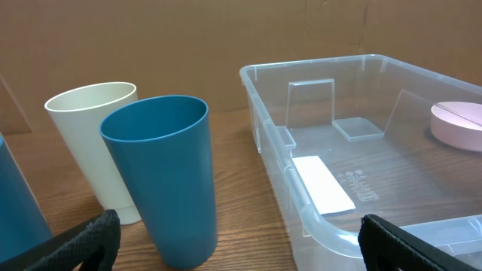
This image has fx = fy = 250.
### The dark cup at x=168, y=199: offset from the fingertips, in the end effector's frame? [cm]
6.0 centimeters left; 6.4 centimeters down; 8.7 centimeters forward

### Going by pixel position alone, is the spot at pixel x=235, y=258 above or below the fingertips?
below

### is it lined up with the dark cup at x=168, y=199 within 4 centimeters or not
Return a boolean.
false

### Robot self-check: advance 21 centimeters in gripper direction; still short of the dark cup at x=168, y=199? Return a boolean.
false

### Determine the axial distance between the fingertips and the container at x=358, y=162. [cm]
27.0 centimeters

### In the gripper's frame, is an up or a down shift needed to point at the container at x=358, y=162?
down

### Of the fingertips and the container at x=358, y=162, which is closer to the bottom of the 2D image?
the fingertips

